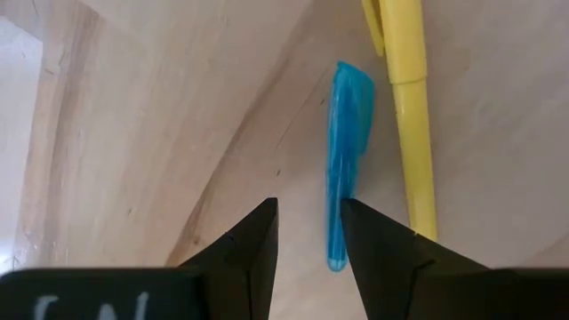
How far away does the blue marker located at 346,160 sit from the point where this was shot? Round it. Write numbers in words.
Eleven centimetres

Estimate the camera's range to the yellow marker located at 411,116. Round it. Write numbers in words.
Ten centimetres

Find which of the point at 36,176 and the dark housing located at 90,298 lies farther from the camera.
The point at 36,176

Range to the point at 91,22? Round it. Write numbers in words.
Twelve centimetres

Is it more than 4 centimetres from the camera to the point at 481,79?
Yes

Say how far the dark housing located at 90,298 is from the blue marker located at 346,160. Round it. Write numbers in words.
Nine centimetres

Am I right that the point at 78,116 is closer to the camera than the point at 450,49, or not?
No

